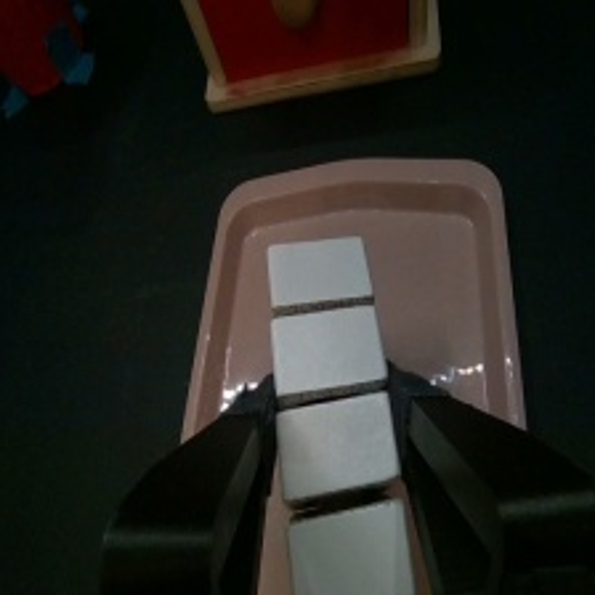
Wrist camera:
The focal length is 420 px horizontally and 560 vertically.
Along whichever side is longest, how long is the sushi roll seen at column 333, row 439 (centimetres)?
Roughly 3.4 cm.
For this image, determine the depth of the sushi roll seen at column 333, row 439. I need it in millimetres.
It's 122 mm away.
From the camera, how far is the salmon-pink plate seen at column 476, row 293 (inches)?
It's roughly 7.9 in from the lens.
